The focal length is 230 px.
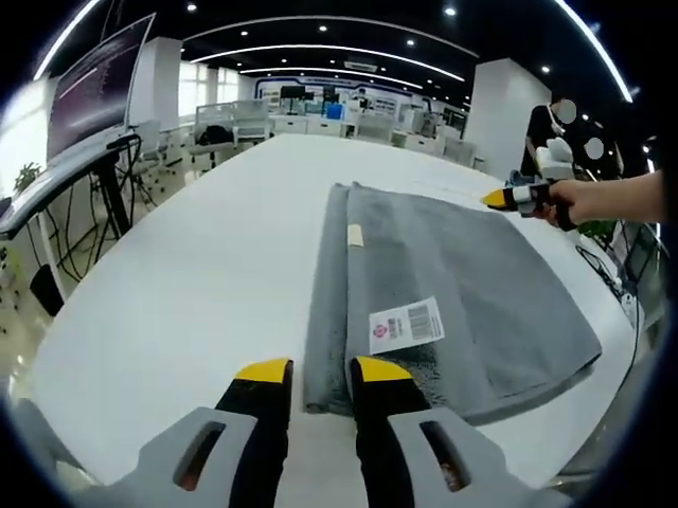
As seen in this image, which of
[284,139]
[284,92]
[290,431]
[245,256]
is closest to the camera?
[290,431]

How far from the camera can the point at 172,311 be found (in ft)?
0.455

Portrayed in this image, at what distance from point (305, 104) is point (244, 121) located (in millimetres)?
3396

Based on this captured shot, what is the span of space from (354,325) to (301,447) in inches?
3.39

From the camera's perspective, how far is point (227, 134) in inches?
77.40

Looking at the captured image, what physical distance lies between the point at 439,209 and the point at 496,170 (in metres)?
3.102

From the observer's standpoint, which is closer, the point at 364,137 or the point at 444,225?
the point at 444,225

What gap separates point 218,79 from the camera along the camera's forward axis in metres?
3.840

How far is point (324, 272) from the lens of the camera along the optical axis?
193 mm

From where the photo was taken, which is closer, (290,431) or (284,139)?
(290,431)

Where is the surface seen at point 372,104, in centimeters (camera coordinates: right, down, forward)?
(110.4, -419.4, 504.2)

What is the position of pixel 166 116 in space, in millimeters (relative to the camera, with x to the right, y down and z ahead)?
(-2791, -2375, 2440)

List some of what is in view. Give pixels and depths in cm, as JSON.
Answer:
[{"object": "towel", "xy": [456, 287], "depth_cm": 18.8}, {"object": "desk", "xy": [200, 254], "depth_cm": 19.5}, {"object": "white barcode label", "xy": [407, 324], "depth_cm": 13.2}]

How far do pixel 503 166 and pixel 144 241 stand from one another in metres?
3.446

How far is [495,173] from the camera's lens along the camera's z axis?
2.350 metres

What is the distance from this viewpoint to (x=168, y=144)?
90.56 inches

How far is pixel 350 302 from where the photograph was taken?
0.163m

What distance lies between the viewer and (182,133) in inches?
93.24
